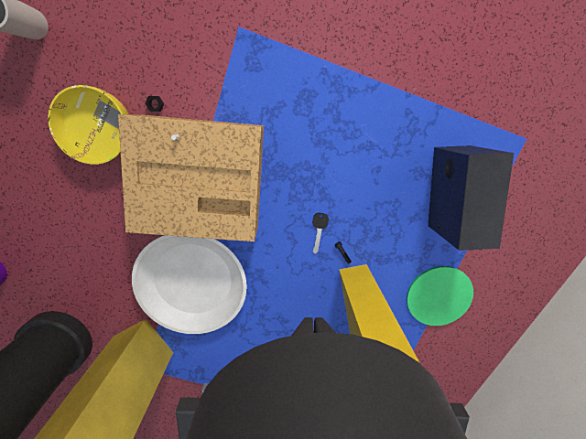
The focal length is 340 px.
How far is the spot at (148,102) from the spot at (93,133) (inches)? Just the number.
2.9

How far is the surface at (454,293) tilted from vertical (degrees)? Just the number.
90

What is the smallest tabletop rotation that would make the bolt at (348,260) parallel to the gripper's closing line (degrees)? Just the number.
56

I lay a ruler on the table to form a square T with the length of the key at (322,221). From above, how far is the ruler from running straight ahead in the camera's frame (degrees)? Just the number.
82

